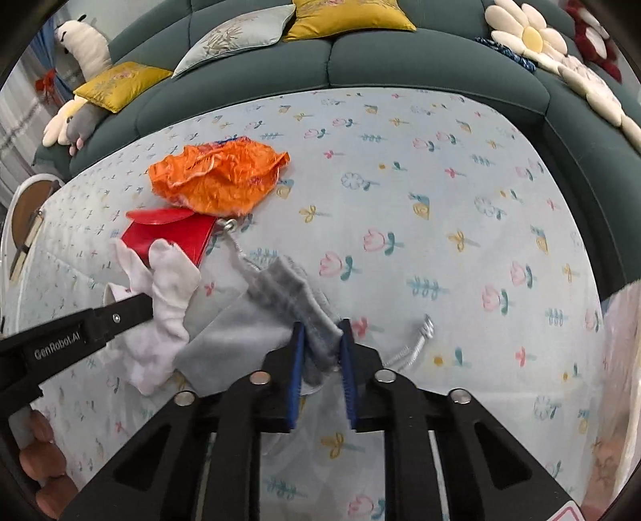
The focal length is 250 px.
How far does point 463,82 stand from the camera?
429mm

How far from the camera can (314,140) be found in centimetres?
19.7

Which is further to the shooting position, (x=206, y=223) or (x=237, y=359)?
(x=206, y=223)

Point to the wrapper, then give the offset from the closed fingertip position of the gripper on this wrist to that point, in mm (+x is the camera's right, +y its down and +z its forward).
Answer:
[220,176], offset (-72, -102, 27)

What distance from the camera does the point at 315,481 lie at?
3.57 inches

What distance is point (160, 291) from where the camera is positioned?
4.81 inches

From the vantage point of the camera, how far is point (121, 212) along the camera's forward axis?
8.28 inches

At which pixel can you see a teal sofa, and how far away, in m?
(361, 60), 0.459 m

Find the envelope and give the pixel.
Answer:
(168, 237)

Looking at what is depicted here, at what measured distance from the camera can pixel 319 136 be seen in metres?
0.199

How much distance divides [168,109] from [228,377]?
2.806 feet

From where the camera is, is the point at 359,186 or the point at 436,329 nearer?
the point at 436,329

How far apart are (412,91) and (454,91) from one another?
420mm

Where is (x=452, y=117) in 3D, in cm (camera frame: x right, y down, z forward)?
(13.5, -15.7, 19.5)

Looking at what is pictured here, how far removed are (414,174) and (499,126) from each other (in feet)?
0.500

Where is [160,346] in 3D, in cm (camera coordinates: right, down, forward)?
(-9.5, 4.5, 11.8)

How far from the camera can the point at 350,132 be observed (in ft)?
0.642

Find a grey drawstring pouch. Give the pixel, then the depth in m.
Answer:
[261,317], 0.125 m

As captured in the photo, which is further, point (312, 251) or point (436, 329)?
point (312, 251)

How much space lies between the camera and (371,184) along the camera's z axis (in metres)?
0.164

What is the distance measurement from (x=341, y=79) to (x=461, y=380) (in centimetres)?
67.3

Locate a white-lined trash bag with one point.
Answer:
(625, 361)
